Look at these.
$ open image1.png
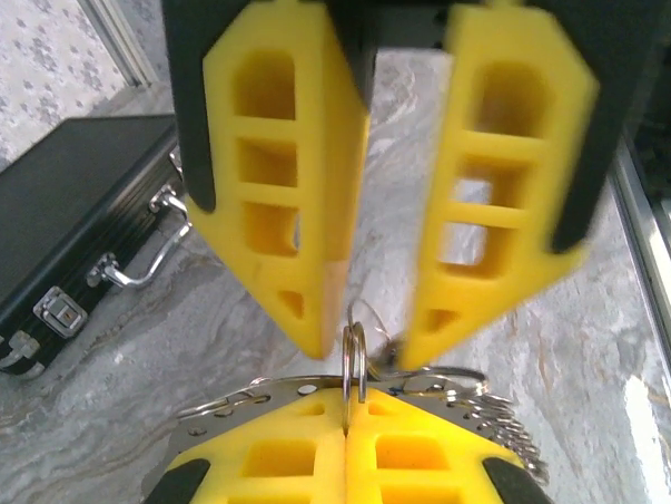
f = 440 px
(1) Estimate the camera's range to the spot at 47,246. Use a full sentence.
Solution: In this image, the depth of the spot at 47,246 is roughly 361 millimetres.
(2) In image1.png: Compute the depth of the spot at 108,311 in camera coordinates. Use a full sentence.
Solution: The camera is separated from the spot at 108,311 by 386 millimetres.
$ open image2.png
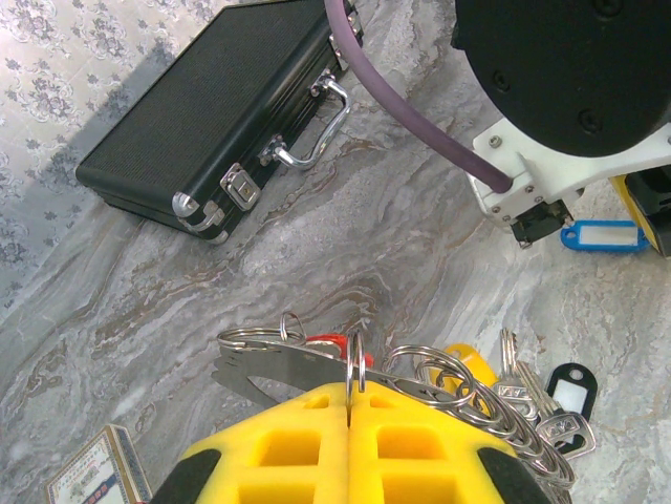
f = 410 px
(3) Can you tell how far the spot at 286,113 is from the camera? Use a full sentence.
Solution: The range from the camera to the spot at 286,113 is 396 millimetres.
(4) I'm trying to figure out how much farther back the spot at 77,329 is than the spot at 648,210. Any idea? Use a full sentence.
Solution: The spot at 77,329 is farther from the camera than the spot at 648,210 by 219 millimetres.
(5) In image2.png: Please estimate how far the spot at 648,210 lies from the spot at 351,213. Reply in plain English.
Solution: Straight-line distance, the spot at 648,210 to the spot at 351,213: 209 millimetres.
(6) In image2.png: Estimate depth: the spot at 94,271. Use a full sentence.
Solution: The spot at 94,271 appears at a camera distance of 437 millimetres.
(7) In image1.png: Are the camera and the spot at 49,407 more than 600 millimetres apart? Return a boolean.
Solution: false
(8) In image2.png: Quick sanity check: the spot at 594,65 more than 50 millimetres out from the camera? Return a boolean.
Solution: true
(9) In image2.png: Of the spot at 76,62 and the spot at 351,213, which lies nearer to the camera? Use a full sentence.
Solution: Between the spot at 76,62 and the spot at 351,213, the one closer to the camera is the spot at 351,213.
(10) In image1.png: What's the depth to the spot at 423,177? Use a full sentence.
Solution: Looking through the camera, the spot at 423,177 is about 409 millimetres away.
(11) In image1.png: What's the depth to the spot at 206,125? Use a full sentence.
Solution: Judging by eye, the spot at 206,125 is 71 millimetres from the camera.
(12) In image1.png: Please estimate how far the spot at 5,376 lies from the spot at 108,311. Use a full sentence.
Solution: The actual distance between the spot at 5,376 and the spot at 108,311 is close to 94 millimetres.
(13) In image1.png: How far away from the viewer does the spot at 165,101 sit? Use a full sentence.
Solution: The distance from the camera to the spot at 165,101 is 680 millimetres.
